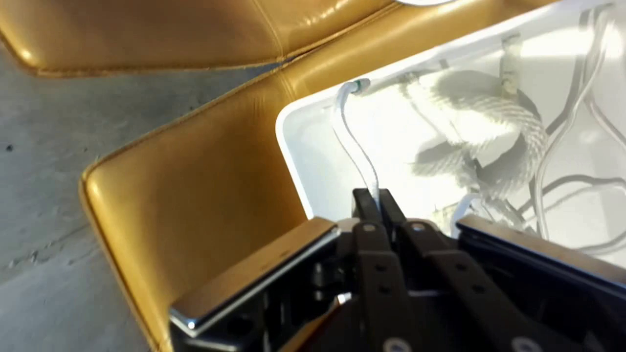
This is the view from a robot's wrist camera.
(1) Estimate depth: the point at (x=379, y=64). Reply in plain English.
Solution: The camera depth at the point at (x=379, y=64) is 40.5 cm.
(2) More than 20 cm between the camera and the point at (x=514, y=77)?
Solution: yes
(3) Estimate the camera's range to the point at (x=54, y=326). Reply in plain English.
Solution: Relative to the camera, the point at (x=54, y=326) sits at a depth of 32.9 cm.
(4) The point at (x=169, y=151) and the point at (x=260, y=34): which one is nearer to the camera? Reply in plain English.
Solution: Looking at the point at (x=169, y=151) and the point at (x=260, y=34), what sits nearer the lens is the point at (x=169, y=151).
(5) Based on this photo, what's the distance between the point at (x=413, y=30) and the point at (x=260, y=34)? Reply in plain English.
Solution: The point at (x=413, y=30) and the point at (x=260, y=34) are 16.9 cm apart.
